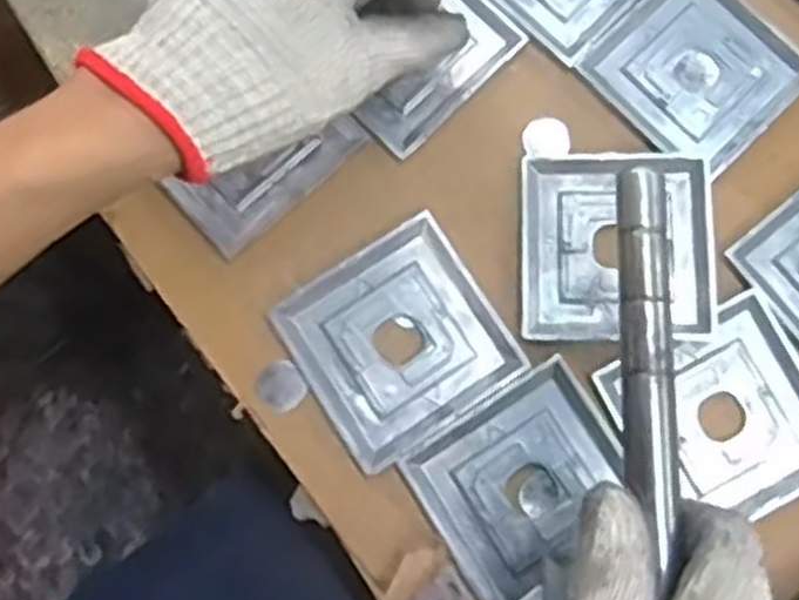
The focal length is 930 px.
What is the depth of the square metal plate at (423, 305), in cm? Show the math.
Endpoints: (315, 400), (480, 289)
Real size ≈ 9.4 cm
Size in pixels = √((480 − 315)² + (400 − 289)²) = 199 px
Depth = focal length × real size ÷ size in pixels = 930 × 9.4 ÷ 199 = 43.9 cm
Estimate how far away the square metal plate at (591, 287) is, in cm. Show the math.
Endpoints: (520, 247), (714, 247)
Real size ≈ 9.4 cm
Size in pixels = 714 − 520 = 194 px
Depth = focal length × real size ÷ size in pixels = 930 × 9.4 ÷ 194 = 45.1 cm
